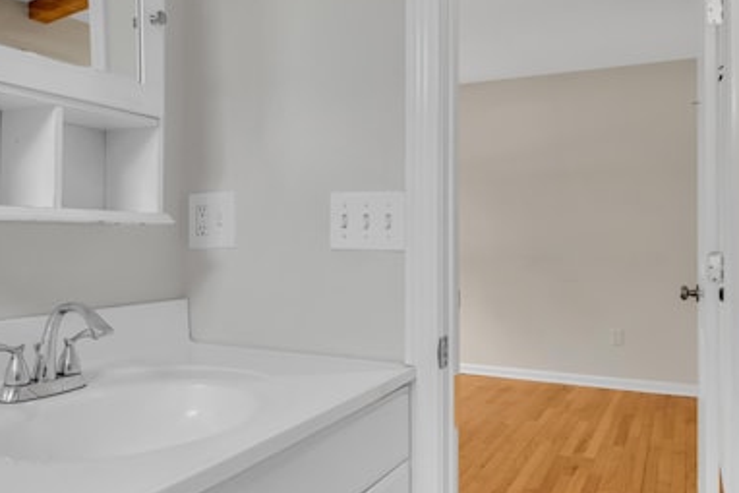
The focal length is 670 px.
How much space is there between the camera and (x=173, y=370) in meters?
1.16

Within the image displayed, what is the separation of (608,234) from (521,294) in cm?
76

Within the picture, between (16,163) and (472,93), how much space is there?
4.69 m

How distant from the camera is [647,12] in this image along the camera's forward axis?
3851 millimetres

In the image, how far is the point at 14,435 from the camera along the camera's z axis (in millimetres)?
852

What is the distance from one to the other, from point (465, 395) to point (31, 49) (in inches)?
161

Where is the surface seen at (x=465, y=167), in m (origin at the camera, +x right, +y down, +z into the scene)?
(0.75, -0.63, 5.40)

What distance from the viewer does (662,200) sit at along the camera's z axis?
15.9 ft

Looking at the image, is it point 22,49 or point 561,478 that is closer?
point 22,49

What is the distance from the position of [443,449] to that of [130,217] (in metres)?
0.70

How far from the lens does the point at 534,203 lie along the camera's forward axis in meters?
5.20

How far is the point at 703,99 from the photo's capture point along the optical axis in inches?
81.7

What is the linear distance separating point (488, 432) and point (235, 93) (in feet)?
9.84

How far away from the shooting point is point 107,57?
1.11 m

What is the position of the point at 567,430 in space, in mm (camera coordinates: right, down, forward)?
(1106, 1036, 3942)

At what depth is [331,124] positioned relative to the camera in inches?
50.6

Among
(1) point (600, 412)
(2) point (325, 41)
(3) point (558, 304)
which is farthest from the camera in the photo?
(3) point (558, 304)

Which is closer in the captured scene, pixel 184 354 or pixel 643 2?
pixel 184 354

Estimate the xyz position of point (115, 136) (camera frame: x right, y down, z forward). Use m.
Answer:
(-0.50, -0.22, 1.26)

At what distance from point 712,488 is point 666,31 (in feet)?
10.2

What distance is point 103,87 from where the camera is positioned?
1.08 meters

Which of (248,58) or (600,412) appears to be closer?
(248,58)

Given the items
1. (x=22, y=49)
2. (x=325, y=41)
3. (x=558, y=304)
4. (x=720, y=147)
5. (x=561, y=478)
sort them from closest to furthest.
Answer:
(x=22, y=49), (x=325, y=41), (x=720, y=147), (x=561, y=478), (x=558, y=304)
